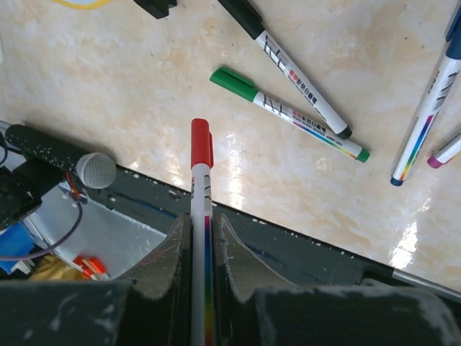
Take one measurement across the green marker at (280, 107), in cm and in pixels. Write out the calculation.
True span: about 13.8 cm
Edges: (215, 72), (369, 156)
Span in pixels = sqrt((369 - 215)^2 + (156 - 72)^2) = 175 px
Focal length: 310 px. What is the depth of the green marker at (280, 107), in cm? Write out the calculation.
Distance = focal length * true span / span in pixels = 310 * 13.8 / 175 = 24.4 cm
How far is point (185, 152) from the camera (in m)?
0.357
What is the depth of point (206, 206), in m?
0.146
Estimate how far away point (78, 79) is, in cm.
37.3
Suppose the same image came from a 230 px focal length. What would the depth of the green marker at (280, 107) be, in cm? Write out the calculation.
Distance = focal length * true span / span in pixels = 230 * 13.8 / 175 = 18.1 cm
